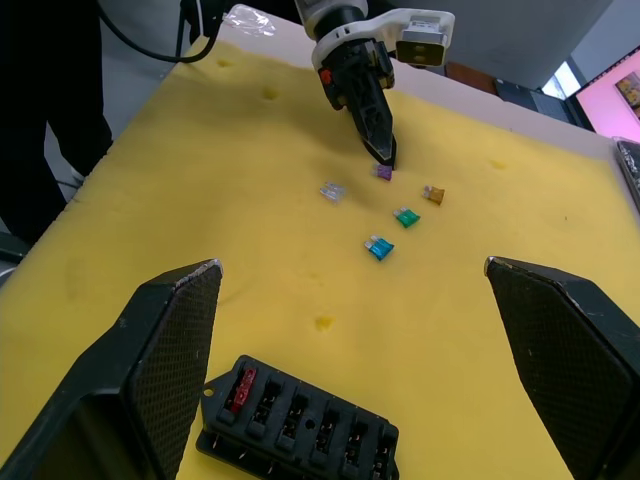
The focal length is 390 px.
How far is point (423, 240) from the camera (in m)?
0.311
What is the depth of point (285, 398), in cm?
18.8
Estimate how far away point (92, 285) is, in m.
0.224
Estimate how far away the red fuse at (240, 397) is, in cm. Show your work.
True size ≈ 2.0 cm
Endpoints: (235, 413), (250, 369)
Size in pixels = √((250 - 235)² + (413 - 369)²) = 46 px
Distance = focal length × true size / size in pixels = 390 × 2.0 / 46 = 17.0 cm
